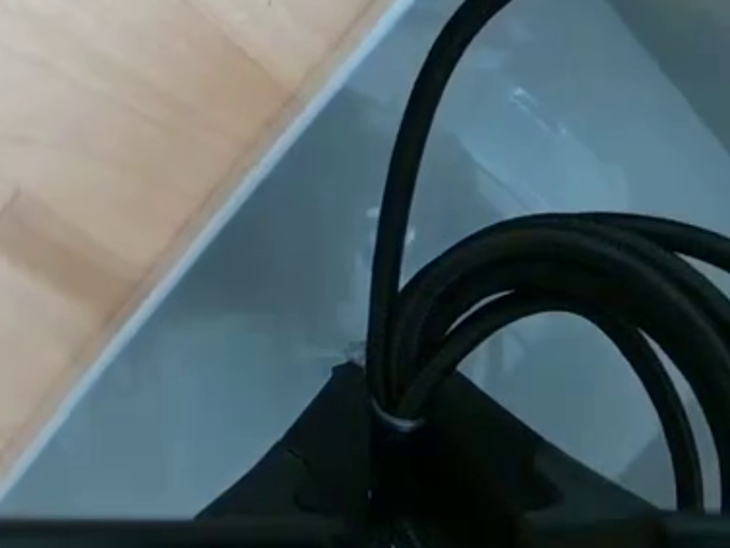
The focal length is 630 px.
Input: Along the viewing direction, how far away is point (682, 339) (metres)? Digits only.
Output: 0.106
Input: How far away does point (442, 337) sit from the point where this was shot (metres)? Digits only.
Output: 0.105
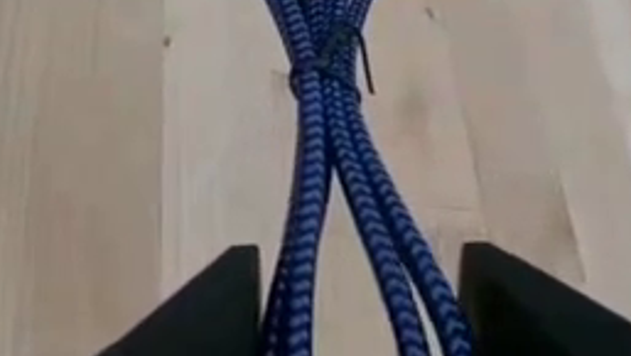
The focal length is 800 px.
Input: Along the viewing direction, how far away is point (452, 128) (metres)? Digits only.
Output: 0.361
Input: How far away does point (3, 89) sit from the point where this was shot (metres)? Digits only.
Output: 0.282
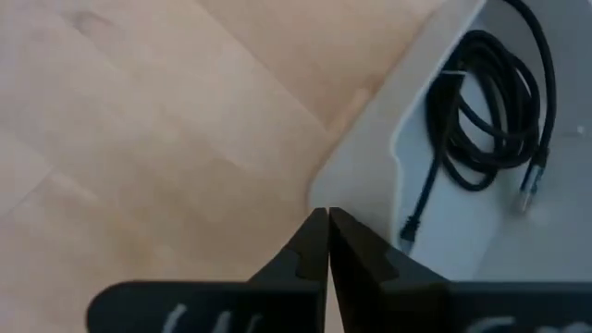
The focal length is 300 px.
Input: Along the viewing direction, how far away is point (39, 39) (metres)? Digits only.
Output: 0.120
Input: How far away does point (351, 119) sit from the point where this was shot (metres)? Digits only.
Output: 0.163
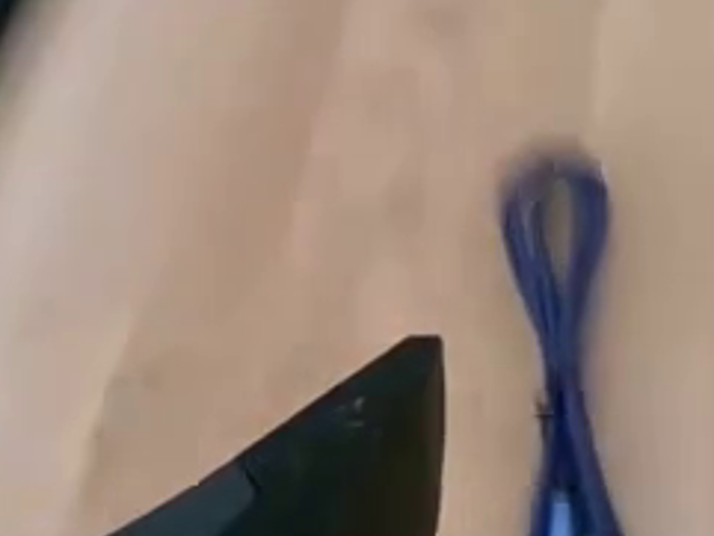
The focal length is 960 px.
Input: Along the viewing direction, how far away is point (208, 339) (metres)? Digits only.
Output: 0.300
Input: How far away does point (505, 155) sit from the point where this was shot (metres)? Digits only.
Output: 0.288
